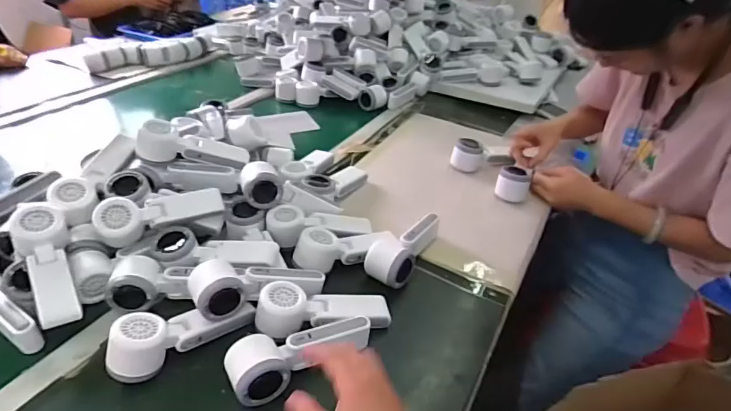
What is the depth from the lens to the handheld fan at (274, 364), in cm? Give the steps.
Edges: (230, 386), (368, 318)
True size across the line of sight ≈ 17.5 cm
Size in pixels = √((368 − 230)² + (386 − 318)²) = 154 px
Focal length ≈ 460 px
Distance = focal length × true size ÷ size in pixels = 460 × 17.5 ÷ 154 = 52.3 cm
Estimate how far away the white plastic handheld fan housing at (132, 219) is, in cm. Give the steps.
Edges: (96, 232), (218, 189)
True size across the line of sight ≈ 18.3 cm
Size in pixels = √((218 − 96)² + (232 − 189)²) = 129 px
Distance = focal length × true size ÷ size in pixels = 460 × 18.3 ÷ 129 = 65.3 cm
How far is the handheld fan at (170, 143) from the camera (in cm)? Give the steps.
Edges: (135, 143), (249, 154)
True size across the line of sight ≈ 18.0 cm
Size in pixels = √((249 − 135)² + (154 − 143)²) = 115 px
Distance = focal length × true size ÷ size in pixels = 460 × 18.0 ÷ 115 = 72.0 cm
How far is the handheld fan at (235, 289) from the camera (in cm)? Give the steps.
Edges: (195, 307), (322, 273)
True size across the line of sight ≈ 16.7 cm
Size in pixels = √((322 − 195)² + (307 − 273)²) = 131 px
Distance = focal length × true size ÷ size in pixels = 460 × 16.7 ÷ 131 = 58.6 cm
